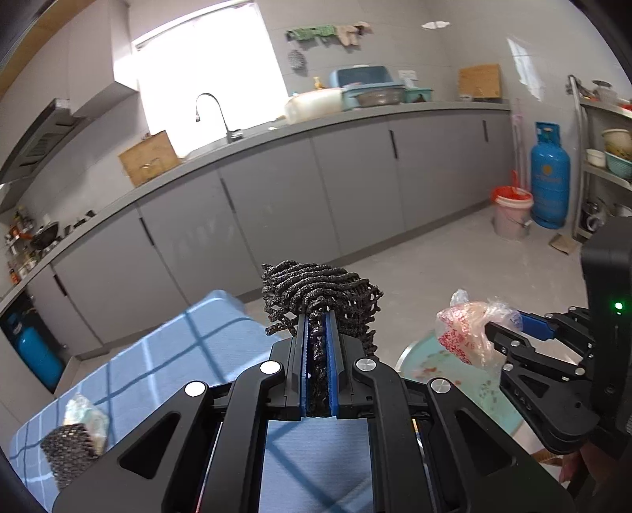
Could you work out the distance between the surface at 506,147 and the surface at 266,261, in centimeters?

About 191.6 centimeters.

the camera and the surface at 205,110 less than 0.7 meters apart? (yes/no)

No.

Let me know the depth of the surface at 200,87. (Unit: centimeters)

Looks like 117.8 centimeters.

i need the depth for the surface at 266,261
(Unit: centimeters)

Its depth is about 117.4 centimeters.

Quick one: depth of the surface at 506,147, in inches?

Around 50.1 inches.

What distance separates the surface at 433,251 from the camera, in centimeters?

Roughly 120.9 centimeters.

